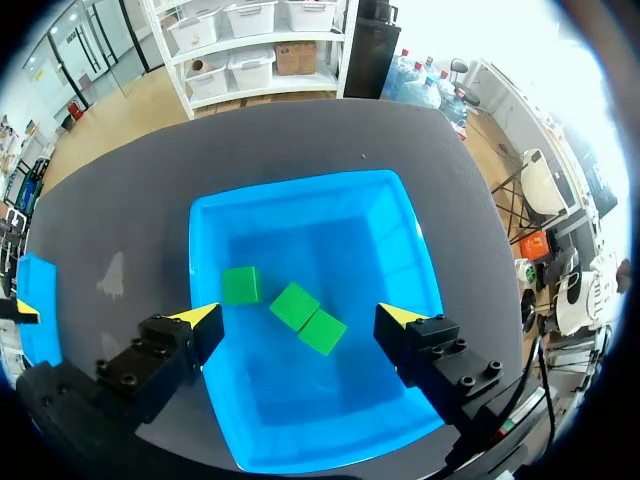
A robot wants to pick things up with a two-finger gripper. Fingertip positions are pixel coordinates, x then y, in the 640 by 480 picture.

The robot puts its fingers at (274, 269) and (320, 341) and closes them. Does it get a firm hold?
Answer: No

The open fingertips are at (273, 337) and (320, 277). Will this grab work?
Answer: Yes

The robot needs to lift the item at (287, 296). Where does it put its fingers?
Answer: [[288, 338], [327, 296]]

